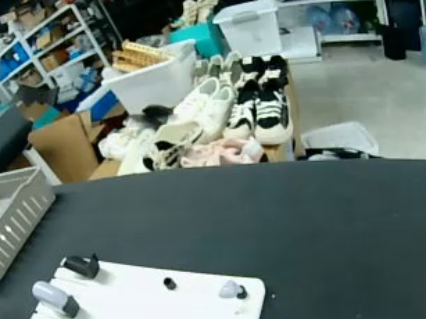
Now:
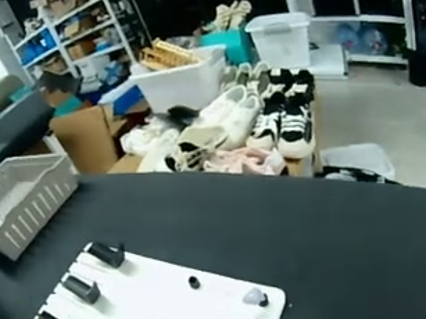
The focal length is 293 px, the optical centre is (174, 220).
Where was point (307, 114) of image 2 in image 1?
[282, 99]
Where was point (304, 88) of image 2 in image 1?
[277, 73]
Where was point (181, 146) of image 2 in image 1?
[157, 145]
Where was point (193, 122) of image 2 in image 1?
[168, 120]
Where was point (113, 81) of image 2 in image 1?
[88, 87]
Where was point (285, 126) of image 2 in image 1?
[260, 114]
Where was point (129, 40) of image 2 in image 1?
[101, 45]
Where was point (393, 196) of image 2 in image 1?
[376, 172]
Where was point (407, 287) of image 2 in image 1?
[397, 266]
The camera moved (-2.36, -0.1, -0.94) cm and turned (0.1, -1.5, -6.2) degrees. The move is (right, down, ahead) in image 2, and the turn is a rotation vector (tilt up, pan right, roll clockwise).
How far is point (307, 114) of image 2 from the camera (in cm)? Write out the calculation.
In image 1: (282, 99)
Lens distortion: too large to triangulate
Depth ≈ 80.2 cm
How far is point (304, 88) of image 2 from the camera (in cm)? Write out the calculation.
In image 1: (277, 73)
Lens distortion: too large to triangulate
Depth ≈ 95.6 cm
